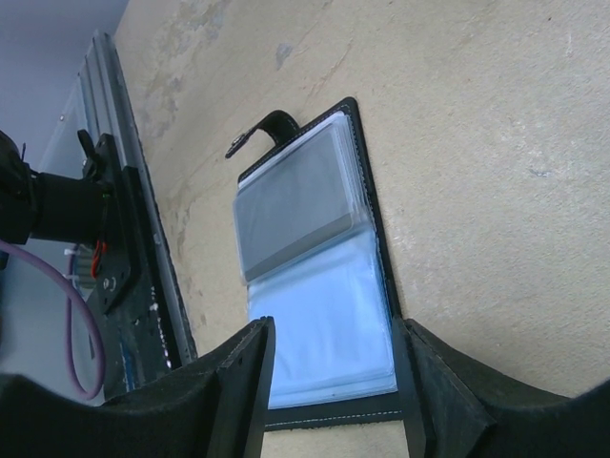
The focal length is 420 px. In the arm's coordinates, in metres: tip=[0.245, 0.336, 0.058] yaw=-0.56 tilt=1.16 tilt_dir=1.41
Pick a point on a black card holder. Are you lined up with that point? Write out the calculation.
Black card holder: pixel (372, 409)
Going straight down, the gripper lands at: (404, 309)
Error right in the picture ≈ -0.016 m
Error up in the picture ≈ -0.043 m
Picture right, in the arm's axes = (cos(yaw), sin(yaw)) = (cos(-0.56), sin(-0.56)) = (0.847, -0.531)
Picture up, in the arm's axes = (-sin(yaw), cos(yaw)) = (0.531, 0.847)
Move = error right · picture right + error up · picture up = -0.016 · (0.847, -0.531) + (-0.043) · (0.531, 0.847) = (-0.036, -0.028) m
New position = tip + move = (0.245, 0.336) + (-0.036, -0.028) = (0.209, 0.308) m
Distance to move = √((-0.036)² + (-0.028)²) = 0.046 m
Lined up (within 0.02 m)? 0.046 ≥ 0.02, so no
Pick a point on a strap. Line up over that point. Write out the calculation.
Strap: pixel (276, 124)
Going straight down, the gripper lands at: (404, 309)
Error right in the picture ≈ -0.079 m
Error up in the picture ≈ 0.109 m
Picture right, in the arm's axes = (cos(yaw), sin(yaw)) = (cos(-0.56), sin(-0.56)) = (0.847, -0.531)
Picture up, in the arm's axes = (-sin(yaw), cos(yaw)) = (0.531, 0.847)
Move = error right · picture right + error up · picture up = -0.079 · (0.847, -0.531) + 0.109 · (0.531, 0.847) = (-0.009, 0.134) m
New position = tip + move = (0.245, 0.336) + (-0.009, 0.134) = (0.236, 0.470) m
Distance to move = √((-0.009)² + 0.134²) = 0.134 m
Lined up before the move (within 0.02 m)? 0.134 ≥ 0.02, so no
